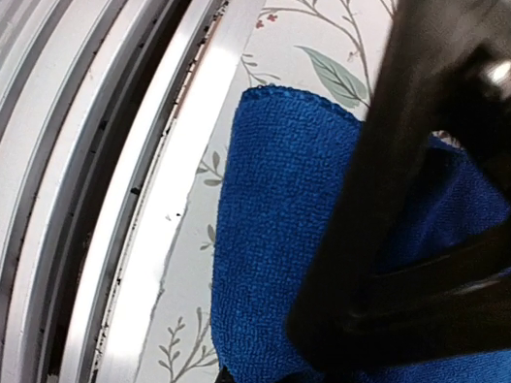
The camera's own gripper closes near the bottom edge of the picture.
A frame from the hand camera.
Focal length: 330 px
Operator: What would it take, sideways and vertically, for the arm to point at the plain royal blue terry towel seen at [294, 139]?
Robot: right 0.4 in, up 2.7 in
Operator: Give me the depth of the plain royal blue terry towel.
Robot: 3.3 in
